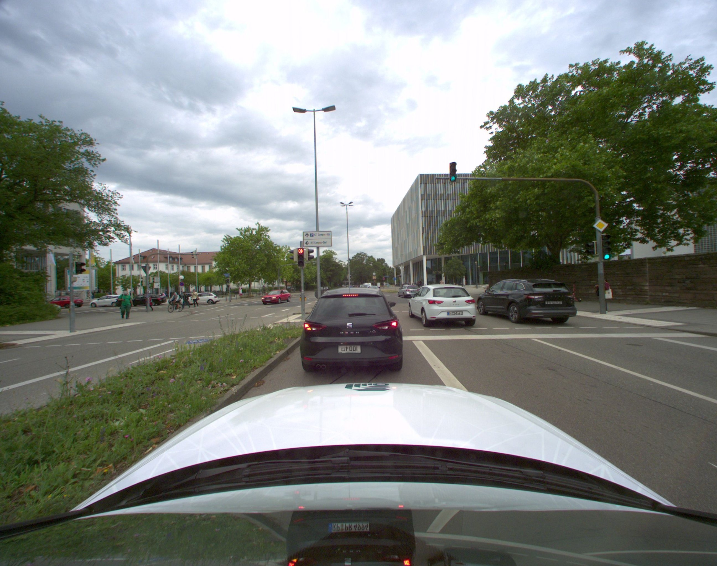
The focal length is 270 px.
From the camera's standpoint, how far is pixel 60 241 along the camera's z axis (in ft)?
70.1

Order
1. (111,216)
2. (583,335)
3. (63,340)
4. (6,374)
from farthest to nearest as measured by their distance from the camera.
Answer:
(111,216)
(63,340)
(583,335)
(6,374)

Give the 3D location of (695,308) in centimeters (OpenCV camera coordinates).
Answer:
(1337, 109, 1081)

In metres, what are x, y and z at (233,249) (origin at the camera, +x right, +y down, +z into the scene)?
(-20.64, -5.06, 42.46)

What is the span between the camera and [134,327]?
44.0ft

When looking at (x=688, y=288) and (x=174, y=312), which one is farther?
(x=174, y=312)

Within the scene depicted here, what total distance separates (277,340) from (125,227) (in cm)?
2865

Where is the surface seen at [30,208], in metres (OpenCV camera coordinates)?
(-25.81, -5.55, 20.76)

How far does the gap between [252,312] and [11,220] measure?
1853 centimetres

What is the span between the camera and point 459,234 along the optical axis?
69.7ft

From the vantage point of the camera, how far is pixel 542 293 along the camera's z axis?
8.63 meters

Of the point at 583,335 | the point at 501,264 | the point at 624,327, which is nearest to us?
the point at 583,335

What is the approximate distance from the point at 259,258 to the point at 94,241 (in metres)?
20.0

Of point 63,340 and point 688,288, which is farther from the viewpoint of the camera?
point 688,288

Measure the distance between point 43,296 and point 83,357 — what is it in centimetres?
1967

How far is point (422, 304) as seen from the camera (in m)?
9.53

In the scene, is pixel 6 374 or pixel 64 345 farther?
pixel 64 345

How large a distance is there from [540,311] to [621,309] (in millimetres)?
7077

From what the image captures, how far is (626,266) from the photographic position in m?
14.0

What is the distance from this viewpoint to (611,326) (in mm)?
8632

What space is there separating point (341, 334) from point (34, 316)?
73.5 ft

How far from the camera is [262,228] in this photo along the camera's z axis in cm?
4647

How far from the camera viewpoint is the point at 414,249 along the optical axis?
73.1 metres
